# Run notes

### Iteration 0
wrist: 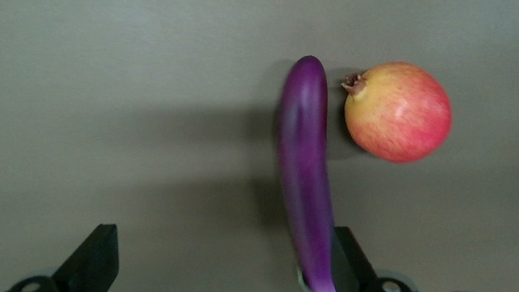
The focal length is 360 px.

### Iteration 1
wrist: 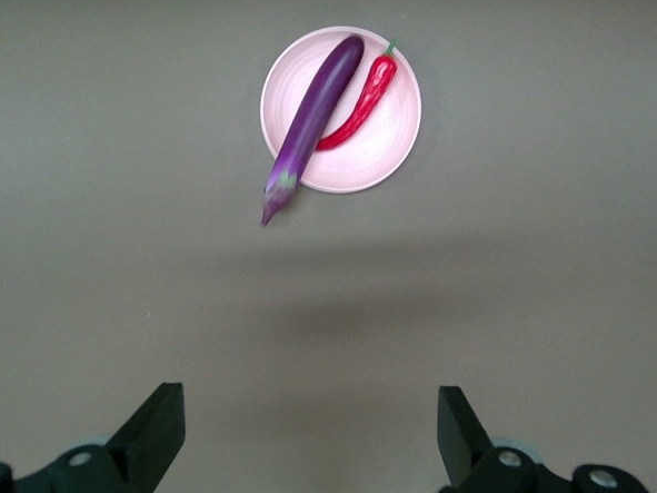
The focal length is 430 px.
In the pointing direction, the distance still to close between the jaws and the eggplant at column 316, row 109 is 35.5 centimetres.
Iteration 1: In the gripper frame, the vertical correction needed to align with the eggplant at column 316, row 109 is 17.3 centimetres up.
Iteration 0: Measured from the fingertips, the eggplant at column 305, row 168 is 13.8 centimetres away.
